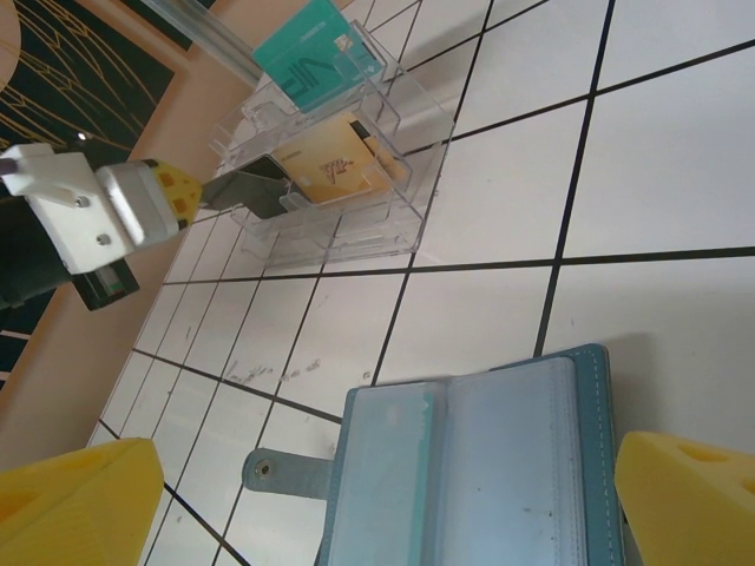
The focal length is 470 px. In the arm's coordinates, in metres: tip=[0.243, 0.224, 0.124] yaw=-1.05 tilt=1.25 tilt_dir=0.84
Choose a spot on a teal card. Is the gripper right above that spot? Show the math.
Teal card: at (304, 58)
Where the gripper would land: (594, 527)
Offset right in the image ≈ -0.068 m
Offset up in the image ≈ 0.270 m
Image right, in the arm's axes = (cos(yaw), sin(yaw)) = (cos(-1.05), sin(-1.05)) = (0.498, -0.867)
Image up, in the arm's axes = (-sin(yaw), cos(yaw)) = (0.867, 0.498)
Move = offset right * image right + offset up * image up = -0.068 * (0.498, -0.867) + 0.270 * (0.867, 0.498) = (0.200, 0.193) m
New position = tip + move = (0.243, 0.224) + (0.200, 0.193) = (0.443, 0.417) m
Length of the move = sqrt(0.200^2 + 0.193^2) = 0.278 m
Lined up (within 0.02 m)? 0.278 >= 0.02, so no
